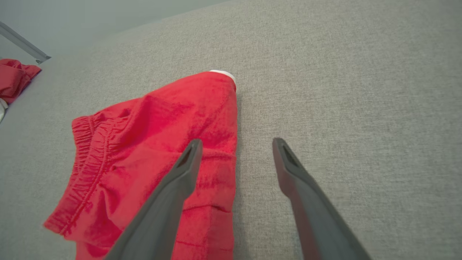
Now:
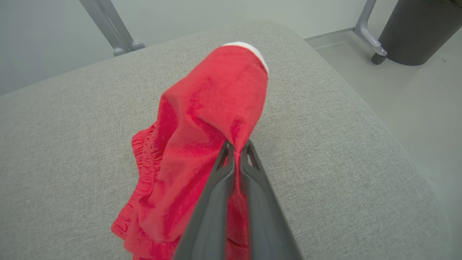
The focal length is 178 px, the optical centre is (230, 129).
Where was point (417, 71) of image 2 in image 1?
out of view
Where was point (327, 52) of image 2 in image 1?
out of view
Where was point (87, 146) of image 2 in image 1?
[283, 79]
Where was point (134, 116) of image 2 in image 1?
[345, 52]
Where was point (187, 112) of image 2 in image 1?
moved
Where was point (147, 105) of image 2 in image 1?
[361, 41]
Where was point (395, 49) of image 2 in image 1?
out of view
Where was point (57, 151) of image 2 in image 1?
[244, 80]
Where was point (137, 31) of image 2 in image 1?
out of view
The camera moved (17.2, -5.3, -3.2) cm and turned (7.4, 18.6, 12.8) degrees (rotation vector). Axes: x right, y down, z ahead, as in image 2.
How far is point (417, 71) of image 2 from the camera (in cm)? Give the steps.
Same point in image 1: out of view, so can't triangulate
Estimated depth ≈ 74.7 cm
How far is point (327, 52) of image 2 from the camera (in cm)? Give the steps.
Same point in image 1: out of view, so can't triangulate
Estimated depth ≈ 86.6 cm
